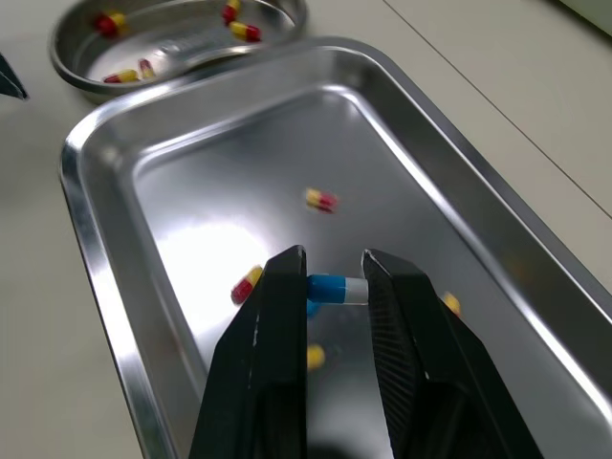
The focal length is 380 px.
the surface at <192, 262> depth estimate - 7.8 inches
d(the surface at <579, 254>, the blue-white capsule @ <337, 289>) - 7.4 inches
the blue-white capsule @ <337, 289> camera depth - 3.7 inches
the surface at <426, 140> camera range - 9.0 inches
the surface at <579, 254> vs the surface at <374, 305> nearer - the surface at <374, 305>
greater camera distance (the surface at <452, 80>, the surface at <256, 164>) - the surface at <452, 80>
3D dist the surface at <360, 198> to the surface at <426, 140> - 2.2 inches
